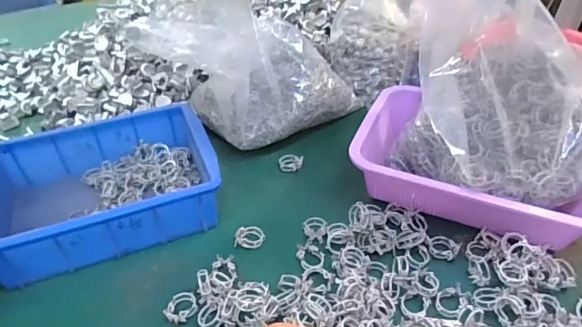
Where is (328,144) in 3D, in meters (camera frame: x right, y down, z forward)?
(0.053, -0.027, 0.591)

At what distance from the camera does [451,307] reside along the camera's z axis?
0.395m

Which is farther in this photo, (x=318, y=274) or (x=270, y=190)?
(x=270, y=190)

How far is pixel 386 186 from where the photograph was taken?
19.22 inches

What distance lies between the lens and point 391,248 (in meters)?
0.443

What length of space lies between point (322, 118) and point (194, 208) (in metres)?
0.242

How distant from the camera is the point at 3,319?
15.57 inches

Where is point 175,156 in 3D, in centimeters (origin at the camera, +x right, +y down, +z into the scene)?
(-15.0, -0.9, 54.4)

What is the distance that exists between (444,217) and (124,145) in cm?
40.2

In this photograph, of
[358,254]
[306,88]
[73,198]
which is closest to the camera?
[358,254]

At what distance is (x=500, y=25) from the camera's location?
0.486 m

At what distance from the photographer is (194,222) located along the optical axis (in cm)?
46.6

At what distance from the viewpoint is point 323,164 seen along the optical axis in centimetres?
55.7

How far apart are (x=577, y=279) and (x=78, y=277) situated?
50.0cm

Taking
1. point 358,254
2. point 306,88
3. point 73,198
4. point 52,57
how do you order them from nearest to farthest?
1. point 358,254
2. point 73,198
3. point 306,88
4. point 52,57

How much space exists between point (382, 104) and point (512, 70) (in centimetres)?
15.0

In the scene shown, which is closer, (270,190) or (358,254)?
(358,254)

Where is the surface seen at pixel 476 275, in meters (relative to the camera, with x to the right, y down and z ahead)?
(0.185, 0.112, 0.417)

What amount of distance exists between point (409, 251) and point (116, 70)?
0.510m

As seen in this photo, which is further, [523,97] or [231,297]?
[523,97]

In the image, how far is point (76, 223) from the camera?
402mm

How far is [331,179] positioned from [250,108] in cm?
14.6

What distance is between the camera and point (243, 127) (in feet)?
1.803
